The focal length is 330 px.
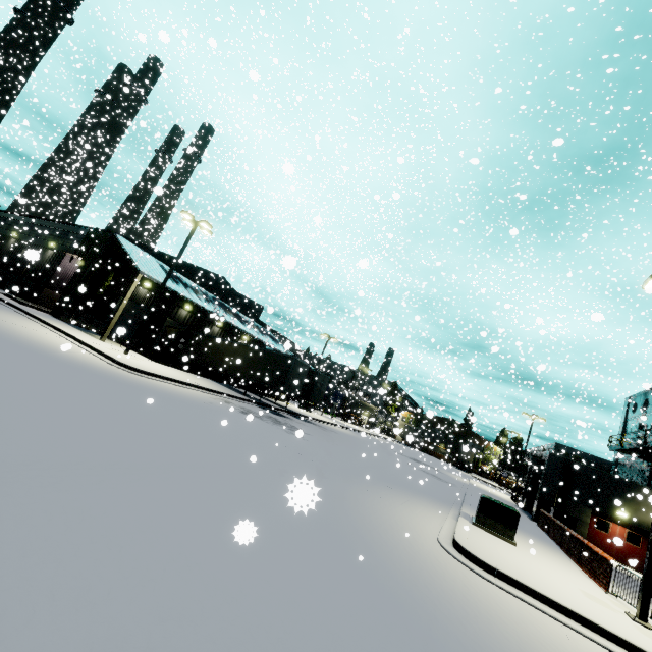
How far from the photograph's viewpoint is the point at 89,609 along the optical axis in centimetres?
279

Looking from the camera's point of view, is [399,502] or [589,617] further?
[399,502]

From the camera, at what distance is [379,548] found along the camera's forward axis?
271 inches

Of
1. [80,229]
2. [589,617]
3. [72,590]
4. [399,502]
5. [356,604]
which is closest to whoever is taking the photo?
[72,590]

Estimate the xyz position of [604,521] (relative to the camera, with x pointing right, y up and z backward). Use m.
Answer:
(18.42, -12.89, -21.55)

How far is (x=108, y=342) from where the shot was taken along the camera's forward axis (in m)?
22.9

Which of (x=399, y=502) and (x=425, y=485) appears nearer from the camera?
(x=399, y=502)

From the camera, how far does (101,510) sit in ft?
13.8

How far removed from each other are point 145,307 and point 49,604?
3178 centimetres

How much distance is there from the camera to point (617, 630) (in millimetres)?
7043

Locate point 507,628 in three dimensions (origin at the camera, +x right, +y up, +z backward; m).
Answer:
(3.18, -5.28, -5.70)

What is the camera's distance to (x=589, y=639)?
22.0 feet

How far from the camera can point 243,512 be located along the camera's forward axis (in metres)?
5.87

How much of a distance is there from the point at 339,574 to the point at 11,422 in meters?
6.10

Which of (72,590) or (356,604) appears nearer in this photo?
(72,590)

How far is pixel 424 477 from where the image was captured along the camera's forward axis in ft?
79.7

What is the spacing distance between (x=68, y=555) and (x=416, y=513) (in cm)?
1086

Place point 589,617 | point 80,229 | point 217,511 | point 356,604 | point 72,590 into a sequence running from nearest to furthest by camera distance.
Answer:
point 72,590, point 356,604, point 217,511, point 589,617, point 80,229

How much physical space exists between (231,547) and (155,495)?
1.55m

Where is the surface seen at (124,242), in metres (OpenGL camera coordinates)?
(-16.15, 6.67, -26.17)

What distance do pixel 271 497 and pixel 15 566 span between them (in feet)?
16.0

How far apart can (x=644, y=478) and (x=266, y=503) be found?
36228 mm

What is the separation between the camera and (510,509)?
39.5 feet
